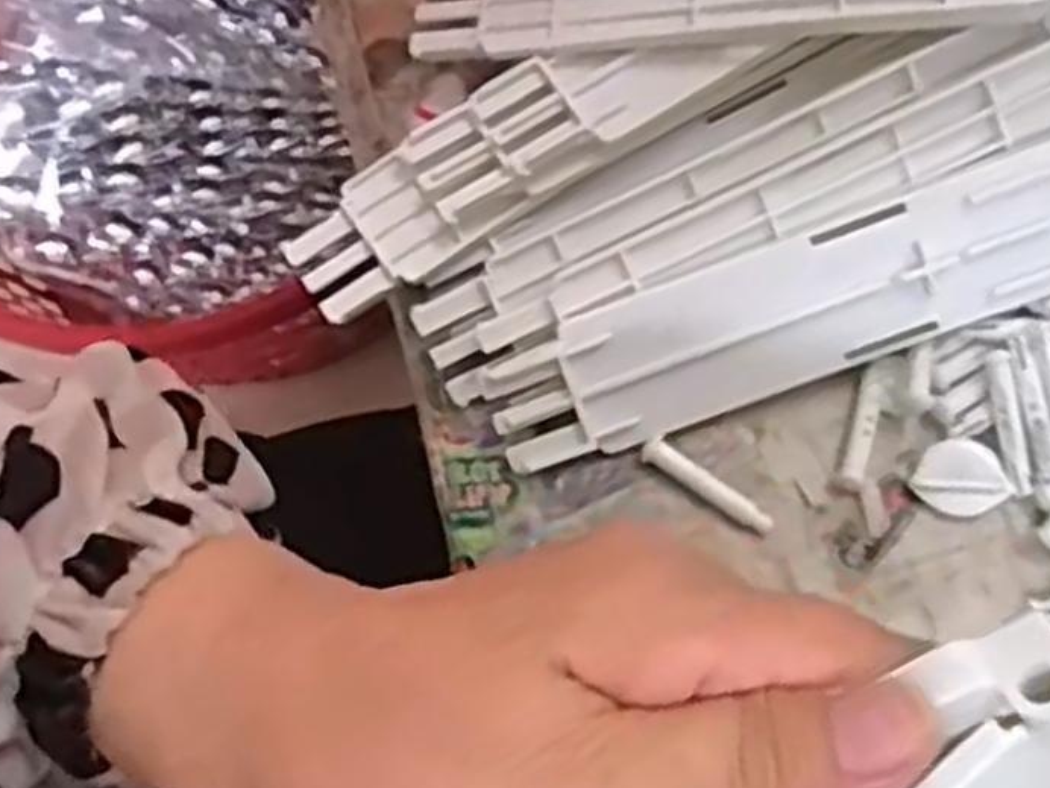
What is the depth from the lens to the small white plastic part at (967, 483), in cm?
32.0
